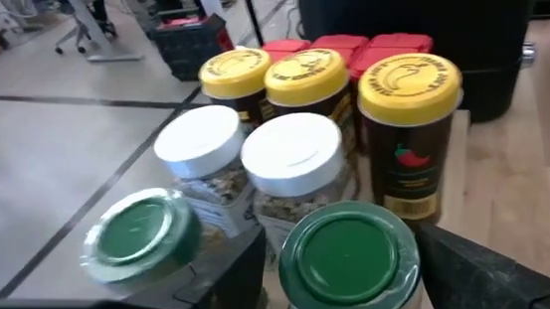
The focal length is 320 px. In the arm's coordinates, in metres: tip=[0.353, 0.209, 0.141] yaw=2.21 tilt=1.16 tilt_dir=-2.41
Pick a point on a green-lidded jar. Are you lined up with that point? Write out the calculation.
Green-lidded jar: at (348, 263)
Where the gripper would land if lowered straight down: (342, 237)
Gap right in the picture ≈ 0.002 m
Gap up in the picture ≈ -0.015 m
Picture right, in the arm's axes = (cos(yaw), sin(yaw)) = (cos(2.21), sin(2.21)) = (-0.597, 0.803)
Picture up, in the arm's axes = (-sin(yaw), cos(yaw)) = (-0.803, -0.597)
Move = gap right · picture right + gap up · picture up = 0.002 · (-0.597, 0.803) + (-0.015) · (-0.803, -0.597) = (0.011, 0.011) m
New position = tip + move = (0.353, 0.209) + (0.011, 0.011) = (0.364, 0.220) m
Distance to move = √(0.011² + 0.011²) = 0.016 m
Lined up (within 0.02 m)? 0.016 < 0.02, so yes
